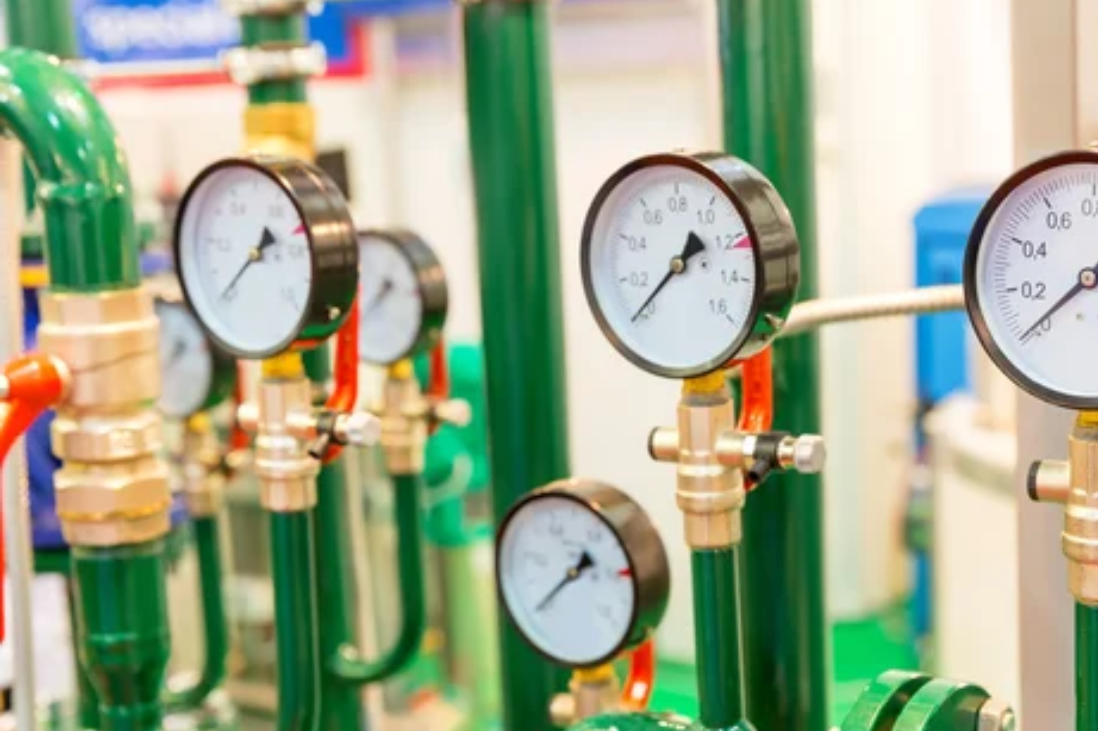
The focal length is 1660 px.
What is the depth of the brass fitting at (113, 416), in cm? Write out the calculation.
Edges: (96, 290), (118, 547)
Real size: about 19.5 cm
Size in pixels = sqrt((118 - 96)^2 + (547 - 290)^2) = 258 px
Depth = focal length * real size / size in pixels = 1660 * 19.5 / 258 = 125.5 cm
